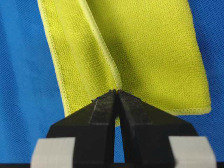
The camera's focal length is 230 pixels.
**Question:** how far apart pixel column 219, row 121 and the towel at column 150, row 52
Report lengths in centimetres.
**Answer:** 8.6 cm

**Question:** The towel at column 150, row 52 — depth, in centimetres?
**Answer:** 18.8 cm

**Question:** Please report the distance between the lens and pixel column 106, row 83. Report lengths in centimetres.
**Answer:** 17.8 cm

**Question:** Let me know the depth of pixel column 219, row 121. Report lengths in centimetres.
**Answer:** 19.9 cm

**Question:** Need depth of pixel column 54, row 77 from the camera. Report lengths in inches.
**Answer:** 8.5 in

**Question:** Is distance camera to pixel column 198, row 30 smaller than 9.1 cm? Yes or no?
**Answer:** no

